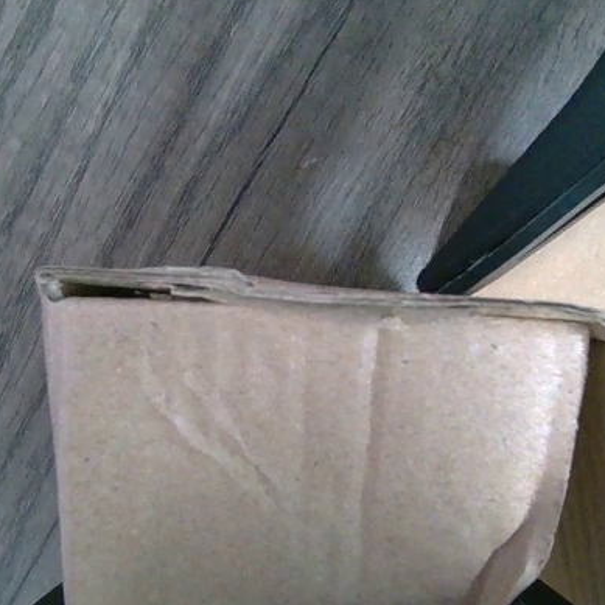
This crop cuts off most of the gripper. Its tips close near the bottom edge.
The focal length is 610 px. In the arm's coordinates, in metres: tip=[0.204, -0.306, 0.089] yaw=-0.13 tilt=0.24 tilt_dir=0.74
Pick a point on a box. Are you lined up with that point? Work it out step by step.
Box: pixel (318, 481)
Where the gripper would land: (299, 583)
Error right in the picture ≈ -0.001 m
Error up in the picture ≈ 0.028 m
Picture right, in the arm's axes = (cos(yaw), sin(yaw)) = (cos(-0.13), sin(-0.13)) = (0.992, -0.130)
Picture up, in the arm's axes = (-sin(yaw), cos(yaw)) = (0.130, 0.992)
Move = error right * picture right + error up * picture up = -0.001 * (0.992, -0.130) + 0.028 * (0.130, 0.992) = (0.003, 0.028) m
New position = tip + move = (0.204, -0.306) + (0.003, 0.028) = (0.207, -0.278) m
Distance to move = sqrt(0.003^2 + 0.028^2) = 0.028 m
Lined up (within 0.02 m)? 0.028 >= 0.02, so no
